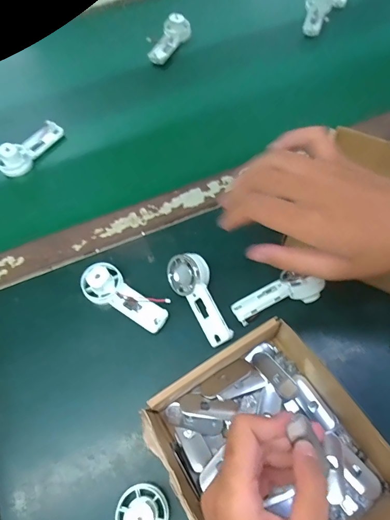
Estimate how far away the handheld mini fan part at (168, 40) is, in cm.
53.0
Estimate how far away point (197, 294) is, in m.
0.326
